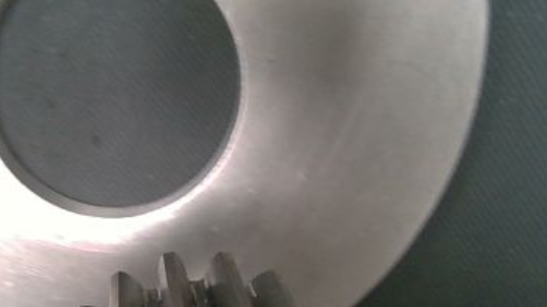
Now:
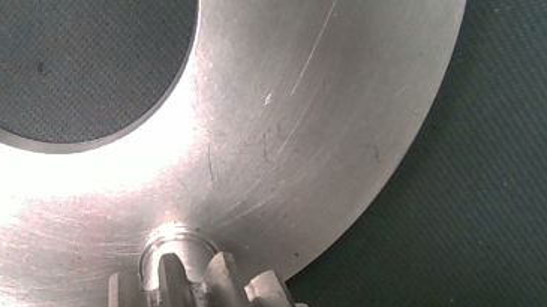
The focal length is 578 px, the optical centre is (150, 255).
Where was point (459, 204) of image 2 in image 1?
[469, 269]
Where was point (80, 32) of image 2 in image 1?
[134, 111]
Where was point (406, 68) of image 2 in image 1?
[424, 151]
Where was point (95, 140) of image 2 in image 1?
[142, 205]
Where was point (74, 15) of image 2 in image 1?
[129, 97]
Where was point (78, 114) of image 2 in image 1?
[128, 183]
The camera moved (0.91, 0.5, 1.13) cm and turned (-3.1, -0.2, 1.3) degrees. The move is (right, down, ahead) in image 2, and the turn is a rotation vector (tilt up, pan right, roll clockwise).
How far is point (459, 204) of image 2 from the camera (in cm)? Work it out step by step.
Same point in image 1: (469, 269)
Lens distortion: small
Without the rotation = (469, 269) rotated by (3.1, 0.2, -1.3) degrees = (472, 230)
Parallax in y = 230 − 204 = 26 px
Pixels from centre = 230 − 255 = -25 px
Depth = (focal length × move down − pixels from centre × move ahead) / parallax = (578 × 0.5 − (-25) × 1.13) / 26 = (289 − (-28.25)) / 26 = 317.25 / 26 = 12.2 cm
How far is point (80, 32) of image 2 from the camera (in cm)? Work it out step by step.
Same point in image 1: (134, 111)
Lens distortion: small
Without the rotation = (134, 111) rotated by (3.1, 0.2, -1.3) degrees = (132, 78)
Parallax in x = 132 − 80 = 52 px
Pixels from centre = 132 − 150 = -18 px
Depth = (focal length × move right − pixels from centre × move ahead) / parallax = (578 × 0.91 − (-18) × 1.13) / 52 = (525.98 − (-20.34)) / 52 = 546.32 / 52 = 10.5 cm
